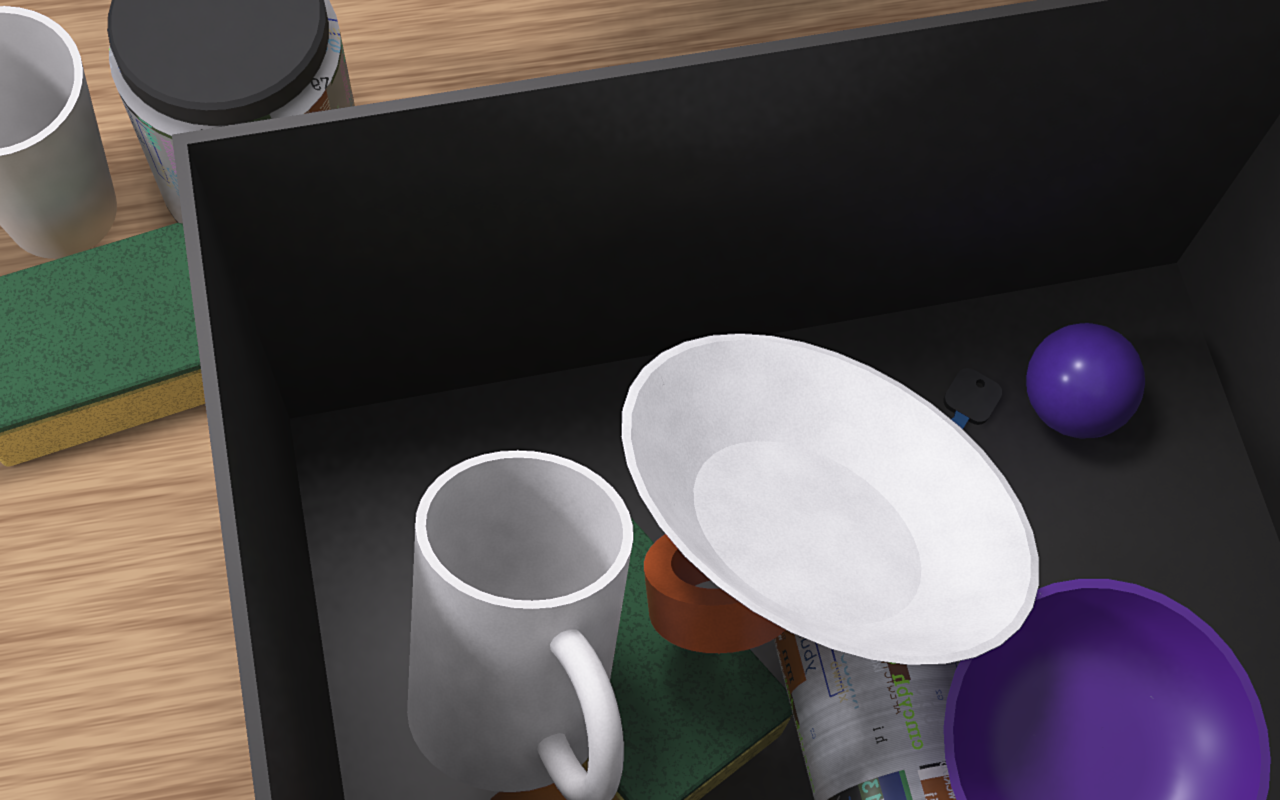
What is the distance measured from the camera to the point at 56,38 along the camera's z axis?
687 mm

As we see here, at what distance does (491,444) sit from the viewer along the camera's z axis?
728 millimetres

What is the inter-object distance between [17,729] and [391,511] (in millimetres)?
166

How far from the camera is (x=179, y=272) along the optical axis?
0.714 m

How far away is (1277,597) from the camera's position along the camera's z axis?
2.349ft

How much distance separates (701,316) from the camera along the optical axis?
722 mm

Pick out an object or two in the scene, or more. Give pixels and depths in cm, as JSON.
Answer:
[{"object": "mug", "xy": [519, 652], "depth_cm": 51.3}, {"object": "ball", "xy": [1085, 380], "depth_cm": 70.2}]

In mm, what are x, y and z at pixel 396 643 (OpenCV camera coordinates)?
(-96, 96, 694)

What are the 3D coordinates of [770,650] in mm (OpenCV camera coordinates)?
(52, 100, 699)

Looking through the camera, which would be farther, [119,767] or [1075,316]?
[1075,316]

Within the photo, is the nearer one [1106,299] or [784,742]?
[784,742]

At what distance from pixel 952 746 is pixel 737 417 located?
0.427 ft

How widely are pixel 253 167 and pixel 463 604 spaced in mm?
156

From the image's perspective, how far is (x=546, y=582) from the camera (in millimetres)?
581

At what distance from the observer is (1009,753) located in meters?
0.564

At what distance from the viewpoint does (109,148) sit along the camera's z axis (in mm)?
779

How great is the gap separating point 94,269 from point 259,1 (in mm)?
131

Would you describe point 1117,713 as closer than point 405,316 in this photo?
Yes
